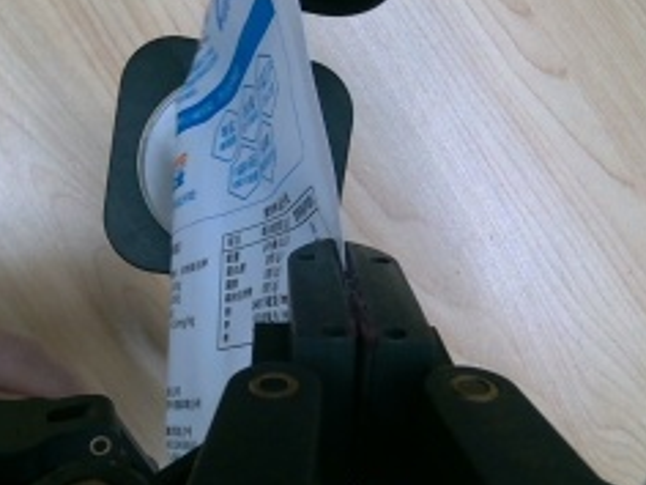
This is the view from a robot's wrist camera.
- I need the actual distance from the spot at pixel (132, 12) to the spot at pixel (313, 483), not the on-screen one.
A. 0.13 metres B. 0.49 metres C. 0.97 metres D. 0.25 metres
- D. 0.25 metres
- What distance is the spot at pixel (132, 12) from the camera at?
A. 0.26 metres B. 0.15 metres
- A. 0.26 metres
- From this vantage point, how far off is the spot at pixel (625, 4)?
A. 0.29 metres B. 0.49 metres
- A. 0.29 metres
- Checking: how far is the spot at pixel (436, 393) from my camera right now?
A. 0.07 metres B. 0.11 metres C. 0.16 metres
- A. 0.07 metres
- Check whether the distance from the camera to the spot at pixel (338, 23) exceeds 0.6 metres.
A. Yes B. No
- B. No
